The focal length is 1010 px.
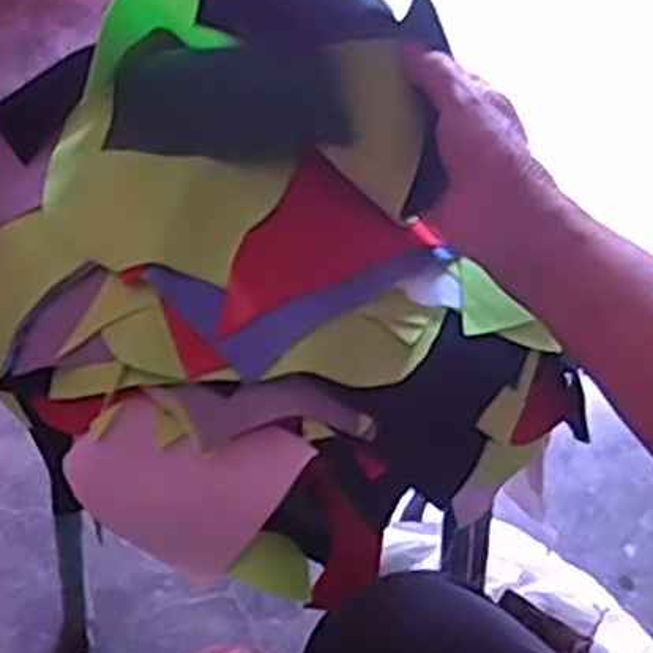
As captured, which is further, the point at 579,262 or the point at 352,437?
the point at 352,437

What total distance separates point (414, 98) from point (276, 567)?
0.818 feet

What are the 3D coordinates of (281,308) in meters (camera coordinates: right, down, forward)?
(-0.023, -0.009, 0.514)

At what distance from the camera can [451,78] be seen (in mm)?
494

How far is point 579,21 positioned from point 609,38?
6.4 centimetres

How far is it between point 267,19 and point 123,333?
177 millimetres

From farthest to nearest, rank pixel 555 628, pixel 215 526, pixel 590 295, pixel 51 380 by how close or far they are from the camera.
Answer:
pixel 555 628 > pixel 51 380 > pixel 215 526 > pixel 590 295

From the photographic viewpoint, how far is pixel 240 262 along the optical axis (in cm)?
52.2

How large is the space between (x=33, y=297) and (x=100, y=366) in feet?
0.29

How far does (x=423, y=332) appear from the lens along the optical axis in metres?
0.54

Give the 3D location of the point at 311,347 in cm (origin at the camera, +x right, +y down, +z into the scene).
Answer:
(-0.8, 1.1, 50.5)

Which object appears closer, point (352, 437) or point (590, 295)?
point (590, 295)

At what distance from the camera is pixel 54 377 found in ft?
1.83

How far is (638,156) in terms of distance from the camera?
2024mm

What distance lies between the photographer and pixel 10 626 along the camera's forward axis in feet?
2.89

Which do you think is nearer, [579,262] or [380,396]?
[579,262]

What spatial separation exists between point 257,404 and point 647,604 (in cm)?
59.8

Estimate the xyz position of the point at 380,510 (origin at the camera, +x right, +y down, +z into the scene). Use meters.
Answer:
(0.028, 0.096, 0.526)

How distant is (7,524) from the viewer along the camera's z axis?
0.94 m

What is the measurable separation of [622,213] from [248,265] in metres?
1.70

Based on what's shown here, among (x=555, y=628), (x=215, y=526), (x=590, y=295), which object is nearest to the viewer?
(x=590, y=295)

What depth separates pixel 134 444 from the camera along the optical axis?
20.33 inches

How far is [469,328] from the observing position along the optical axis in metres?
0.55
